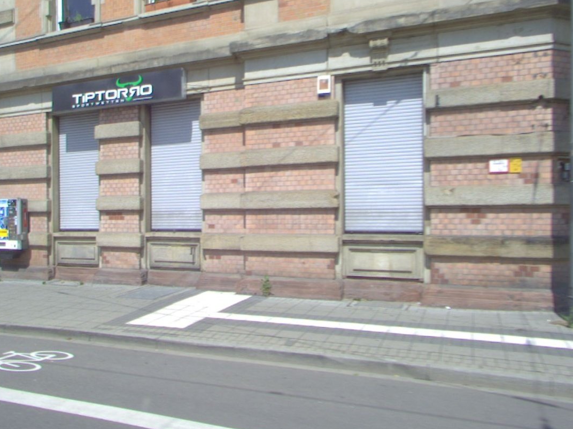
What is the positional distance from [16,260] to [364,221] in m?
7.39

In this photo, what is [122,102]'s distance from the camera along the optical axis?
9578 mm

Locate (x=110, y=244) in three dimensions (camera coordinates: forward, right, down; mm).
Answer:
(9801, -3401, 562)

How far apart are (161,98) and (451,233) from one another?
5.33m

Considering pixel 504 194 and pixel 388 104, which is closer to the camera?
pixel 504 194

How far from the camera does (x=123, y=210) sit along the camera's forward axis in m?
9.65

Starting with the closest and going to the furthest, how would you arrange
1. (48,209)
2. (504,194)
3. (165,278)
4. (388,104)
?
(504,194) → (388,104) → (165,278) → (48,209)

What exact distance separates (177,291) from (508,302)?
508 centimetres

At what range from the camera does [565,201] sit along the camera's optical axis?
7.39m

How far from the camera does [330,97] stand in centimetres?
831

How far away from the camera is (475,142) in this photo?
7638 mm

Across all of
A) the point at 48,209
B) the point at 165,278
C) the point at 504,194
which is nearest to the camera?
the point at 504,194

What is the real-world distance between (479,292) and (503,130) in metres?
2.16

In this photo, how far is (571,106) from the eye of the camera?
7.52 meters

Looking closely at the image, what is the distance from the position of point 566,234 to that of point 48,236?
907 centimetres

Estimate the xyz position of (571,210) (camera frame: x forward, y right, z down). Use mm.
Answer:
(7530, 3767, -51)

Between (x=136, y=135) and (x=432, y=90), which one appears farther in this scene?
(x=136, y=135)

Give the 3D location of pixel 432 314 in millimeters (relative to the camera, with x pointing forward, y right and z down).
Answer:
(7358, 1939, 1298)

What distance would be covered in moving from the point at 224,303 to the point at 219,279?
1.15 m

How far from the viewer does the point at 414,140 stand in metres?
8.21

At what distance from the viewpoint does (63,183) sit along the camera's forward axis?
10583mm

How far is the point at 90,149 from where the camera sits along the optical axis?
10326 mm
